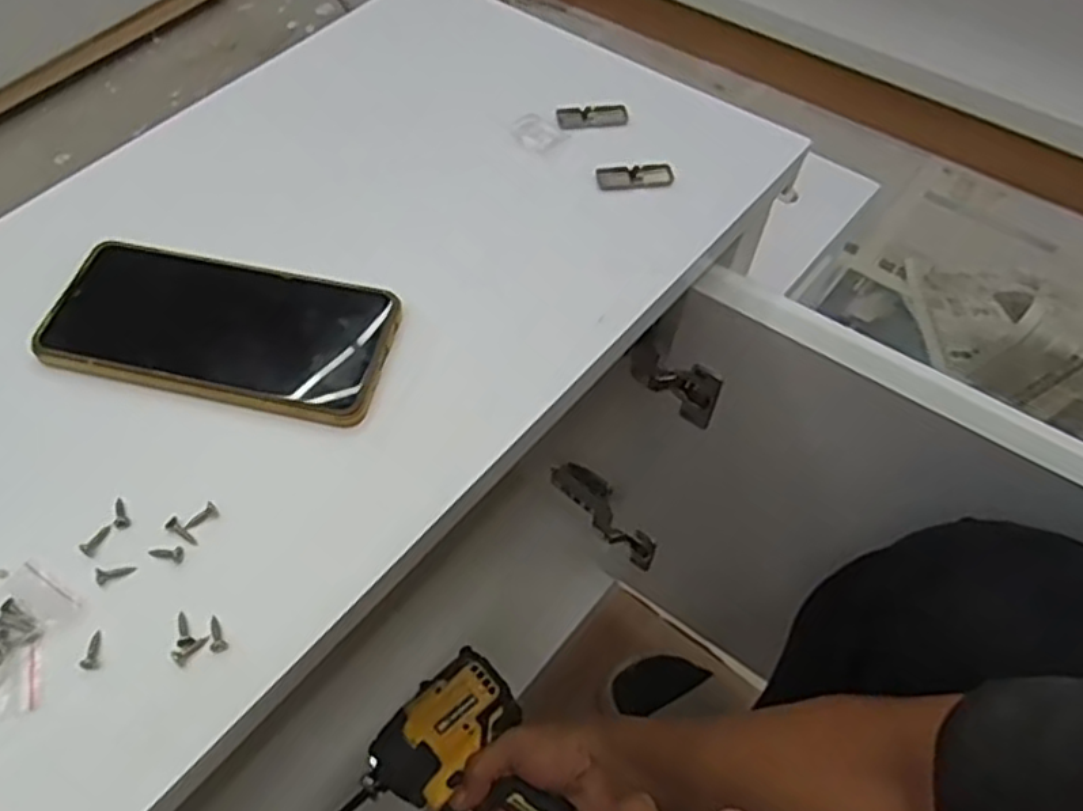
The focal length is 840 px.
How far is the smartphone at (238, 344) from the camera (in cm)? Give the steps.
Edges: (61, 295), (384, 363)
True size parallel to the image plane ≈ 16.7 cm
Apparent size = √((384 - 61)² + (363 - 295)²) = 330 px
Distance from the camera = focal length · true size / apparent size = 840 · 16.7 / 330 = 42.5 cm
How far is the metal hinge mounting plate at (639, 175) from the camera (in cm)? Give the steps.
Edges: (595, 179), (674, 174)
True size parallel to the image plane ≈ 4.6 cm
Apparent size = √((674 - 595)² + (179 - 174)²) = 79 px
Distance from the camera = focal length · true size / apparent size = 840 · 4.6 / 79 = 48.9 cm
